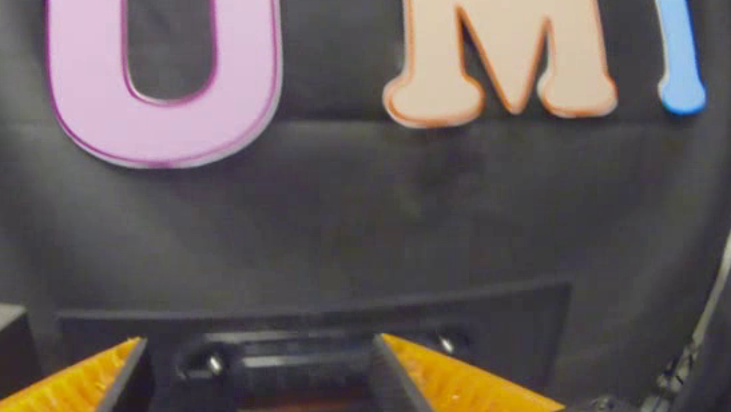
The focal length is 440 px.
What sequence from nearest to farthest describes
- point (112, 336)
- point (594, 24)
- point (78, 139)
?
point (112, 336) → point (78, 139) → point (594, 24)

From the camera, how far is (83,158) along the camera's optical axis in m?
0.40

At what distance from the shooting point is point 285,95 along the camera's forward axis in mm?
417

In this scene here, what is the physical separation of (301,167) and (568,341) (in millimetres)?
488

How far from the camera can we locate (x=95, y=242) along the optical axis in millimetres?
420

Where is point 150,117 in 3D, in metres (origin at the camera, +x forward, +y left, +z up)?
(0.401, 0.218, 0.104)

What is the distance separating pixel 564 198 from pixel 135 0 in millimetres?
565

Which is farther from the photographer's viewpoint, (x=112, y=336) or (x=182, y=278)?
(x=182, y=278)

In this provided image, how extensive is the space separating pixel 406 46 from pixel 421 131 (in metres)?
0.10

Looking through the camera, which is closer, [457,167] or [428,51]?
[428,51]

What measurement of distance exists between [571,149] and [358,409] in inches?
16.53

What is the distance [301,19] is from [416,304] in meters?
0.33

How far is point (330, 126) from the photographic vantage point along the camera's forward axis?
435mm

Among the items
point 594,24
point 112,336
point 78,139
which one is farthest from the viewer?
point 594,24

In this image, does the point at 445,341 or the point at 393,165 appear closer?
the point at 445,341

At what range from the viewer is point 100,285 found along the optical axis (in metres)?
0.43

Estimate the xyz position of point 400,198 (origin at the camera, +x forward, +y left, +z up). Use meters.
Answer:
(0.471, -0.038, 0.008)

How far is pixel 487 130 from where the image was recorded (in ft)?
1.54

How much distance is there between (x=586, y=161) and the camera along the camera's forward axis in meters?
0.51

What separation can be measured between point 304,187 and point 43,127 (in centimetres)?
30.6

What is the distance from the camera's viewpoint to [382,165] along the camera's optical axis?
457mm

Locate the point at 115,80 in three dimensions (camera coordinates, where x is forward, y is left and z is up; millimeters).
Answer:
(385, 256, 149)

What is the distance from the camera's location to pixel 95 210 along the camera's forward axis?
16.29 inches
